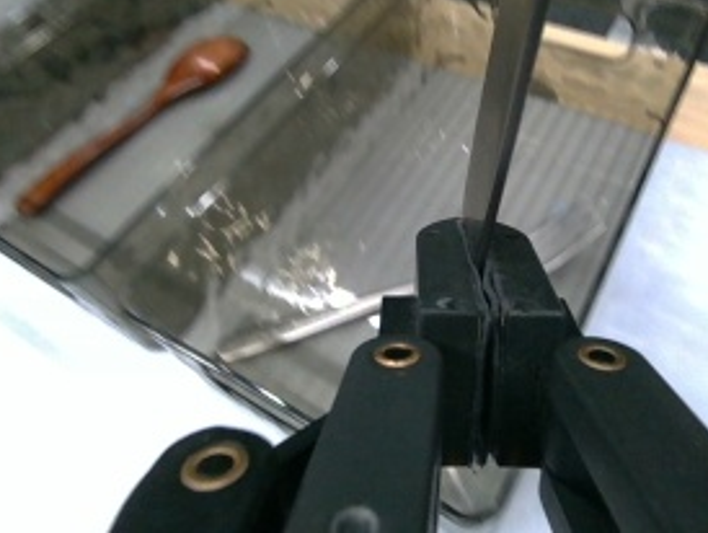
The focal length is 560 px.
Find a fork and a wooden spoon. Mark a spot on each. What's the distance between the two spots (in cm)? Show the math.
Fork: pixel (316, 329), depth ≈ 27.2 cm
Wooden spoon: pixel (140, 122), depth ≈ 36.5 cm
Difference across the image ≈ 17.5 cm
Depth difference = 36.5 - 27.2 = 9.3 cm
Straight-line distance = √(difference across the image² + depth difference²) = √(17.5² + 9.3²) = 19.8 cm
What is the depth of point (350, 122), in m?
0.310
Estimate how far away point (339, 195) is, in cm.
31.8
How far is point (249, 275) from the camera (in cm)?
28.4
